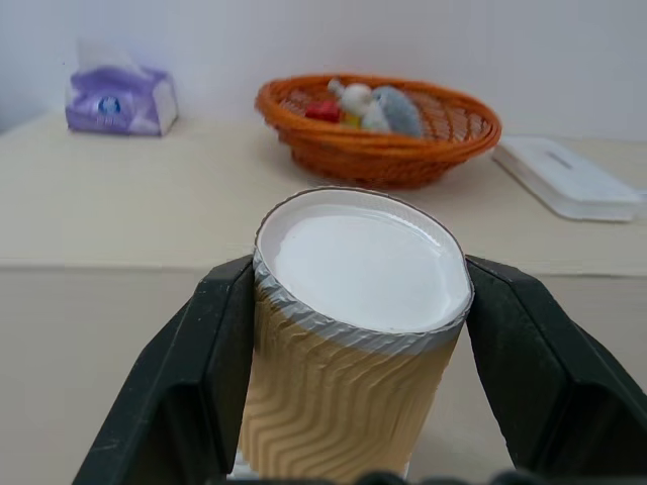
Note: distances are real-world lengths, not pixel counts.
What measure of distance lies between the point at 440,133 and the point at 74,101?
494mm

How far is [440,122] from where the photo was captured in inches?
21.67

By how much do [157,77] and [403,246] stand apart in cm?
57.7

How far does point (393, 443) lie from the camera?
0.10 meters

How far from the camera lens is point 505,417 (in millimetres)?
75

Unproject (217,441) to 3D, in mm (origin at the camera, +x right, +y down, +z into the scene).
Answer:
(-18, 33, 65)

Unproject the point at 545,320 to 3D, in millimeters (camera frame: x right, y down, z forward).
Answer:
(38, 14, 68)

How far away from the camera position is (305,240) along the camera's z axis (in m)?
0.11

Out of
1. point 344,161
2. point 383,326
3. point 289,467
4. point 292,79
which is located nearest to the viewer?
point 383,326

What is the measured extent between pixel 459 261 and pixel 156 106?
21.30 inches

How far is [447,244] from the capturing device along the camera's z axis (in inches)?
4.35

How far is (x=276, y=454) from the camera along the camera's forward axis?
10.0cm

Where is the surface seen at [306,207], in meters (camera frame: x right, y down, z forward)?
(-0.005, -0.010, 0.120)

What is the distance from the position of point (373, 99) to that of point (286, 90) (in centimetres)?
14.7

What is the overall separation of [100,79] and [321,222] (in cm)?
56.6

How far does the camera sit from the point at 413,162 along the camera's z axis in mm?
394

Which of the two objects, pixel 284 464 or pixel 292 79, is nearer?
pixel 284 464

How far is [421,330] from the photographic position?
8.0 cm

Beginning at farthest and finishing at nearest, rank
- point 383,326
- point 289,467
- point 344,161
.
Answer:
point 344,161 → point 289,467 → point 383,326

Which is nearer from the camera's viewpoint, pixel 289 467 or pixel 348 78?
pixel 289 467

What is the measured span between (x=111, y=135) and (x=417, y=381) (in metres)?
0.58

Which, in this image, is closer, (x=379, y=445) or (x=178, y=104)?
(x=379, y=445)

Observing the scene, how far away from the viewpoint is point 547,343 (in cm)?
6.4
